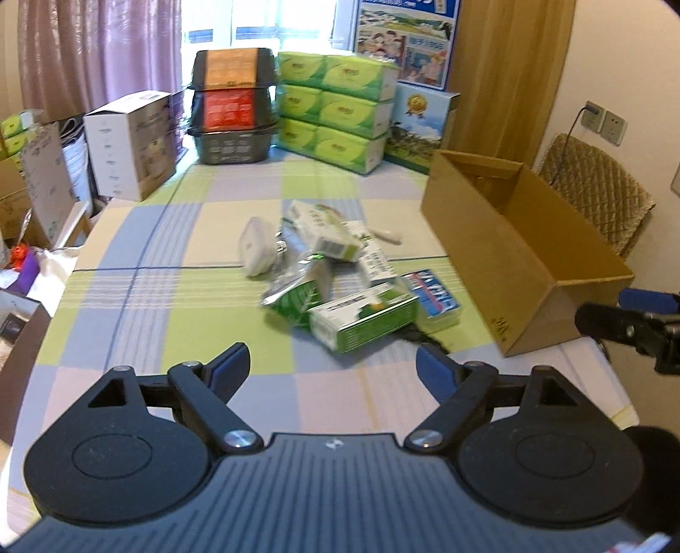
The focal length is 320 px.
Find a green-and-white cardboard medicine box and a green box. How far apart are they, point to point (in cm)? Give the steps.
Green-and-white cardboard medicine box: pixel (345, 323), depth ≈ 30.4 cm
Green box: pixel (298, 102), depth ≈ 63.5 cm
Difference in the image plane ≈ 43.4 cm
Depth difference = 63.5 − 30.4 = 33.1 cm
Total distance = √(difference in the image plane² + depth difference²) = √(43.4² + 33.1²) = 54.6 cm
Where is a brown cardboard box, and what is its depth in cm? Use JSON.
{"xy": [527, 258], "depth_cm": 30.2}
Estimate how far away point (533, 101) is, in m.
0.777
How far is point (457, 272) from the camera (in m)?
0.464
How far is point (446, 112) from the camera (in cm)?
60.0
